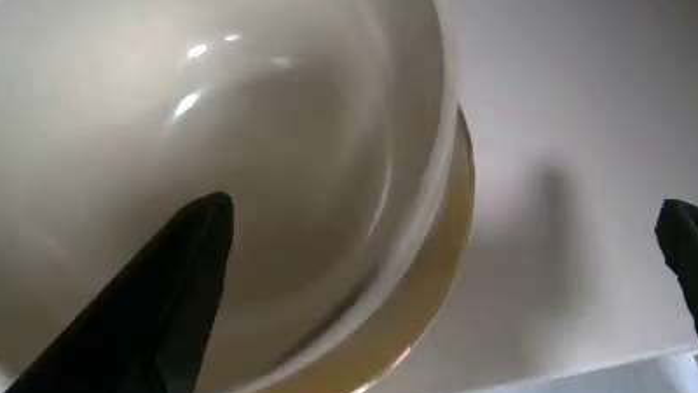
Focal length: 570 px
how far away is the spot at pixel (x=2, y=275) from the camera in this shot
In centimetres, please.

19cm

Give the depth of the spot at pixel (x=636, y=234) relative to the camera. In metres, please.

0.18m

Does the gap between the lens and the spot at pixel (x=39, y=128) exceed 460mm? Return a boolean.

false

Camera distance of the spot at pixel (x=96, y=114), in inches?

8in

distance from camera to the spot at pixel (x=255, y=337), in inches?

7in

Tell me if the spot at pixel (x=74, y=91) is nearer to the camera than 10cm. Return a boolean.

false

